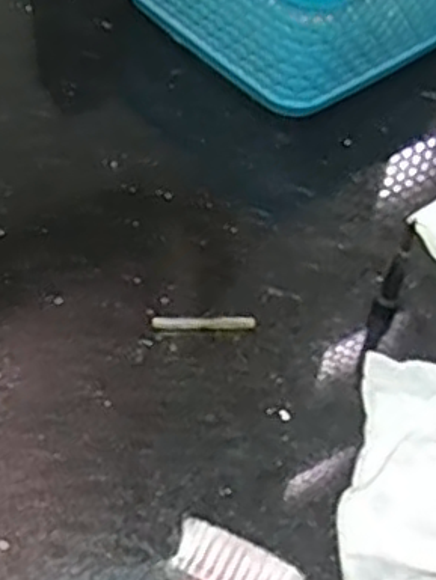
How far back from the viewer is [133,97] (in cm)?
39.5

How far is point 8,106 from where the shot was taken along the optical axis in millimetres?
382

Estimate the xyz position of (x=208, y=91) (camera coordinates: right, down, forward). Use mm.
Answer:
(-4, -90, 403)

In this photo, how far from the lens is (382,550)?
0.274 meters

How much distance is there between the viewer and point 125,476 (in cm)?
28.2

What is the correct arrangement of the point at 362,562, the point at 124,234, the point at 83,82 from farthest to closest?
the point at 83,82 → the point at 124,234 → the point at 362,562

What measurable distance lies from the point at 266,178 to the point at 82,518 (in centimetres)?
16.2

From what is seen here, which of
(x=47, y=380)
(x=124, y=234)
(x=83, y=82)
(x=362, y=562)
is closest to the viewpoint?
(x=362, y=562)

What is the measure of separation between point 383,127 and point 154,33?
117 millimetres

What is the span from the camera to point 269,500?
0.930 feet

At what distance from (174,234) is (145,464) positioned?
3.83 inches

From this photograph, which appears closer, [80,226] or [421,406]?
[421,406]

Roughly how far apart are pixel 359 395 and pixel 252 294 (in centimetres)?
5.3

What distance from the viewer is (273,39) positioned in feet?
1.216

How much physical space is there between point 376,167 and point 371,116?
3.8 cm

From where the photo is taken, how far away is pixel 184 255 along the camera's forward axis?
1.116ft

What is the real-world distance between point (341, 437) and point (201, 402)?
47 millimetres

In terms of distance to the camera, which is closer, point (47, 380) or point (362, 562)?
point (362, 562)

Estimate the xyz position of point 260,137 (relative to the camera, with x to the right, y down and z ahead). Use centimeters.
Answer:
(1.8, -6.6, 38.8)

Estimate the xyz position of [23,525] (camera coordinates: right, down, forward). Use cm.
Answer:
(-5.8, 6.9, 27.0)

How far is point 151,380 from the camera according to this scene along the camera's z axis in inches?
12.00

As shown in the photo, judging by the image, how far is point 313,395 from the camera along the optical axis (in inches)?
12.12

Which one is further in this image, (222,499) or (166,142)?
(166,142)
